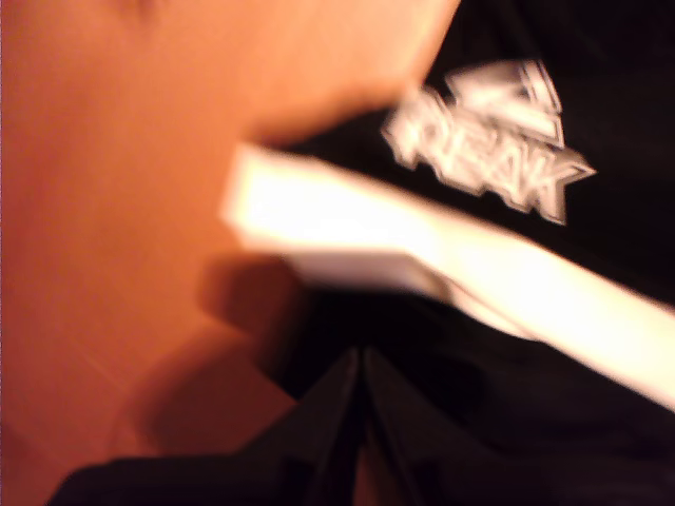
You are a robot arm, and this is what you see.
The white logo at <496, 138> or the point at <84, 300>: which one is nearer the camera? the white logo at <496, 138>
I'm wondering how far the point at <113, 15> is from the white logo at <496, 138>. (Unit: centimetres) ~15.0 centimetres
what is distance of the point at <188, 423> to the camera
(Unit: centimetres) ~21.4 centimetres
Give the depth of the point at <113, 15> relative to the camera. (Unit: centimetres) ~18.2 centimetres
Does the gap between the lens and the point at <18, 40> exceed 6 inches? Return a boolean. true
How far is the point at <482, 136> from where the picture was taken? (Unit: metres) ~0.158 metres
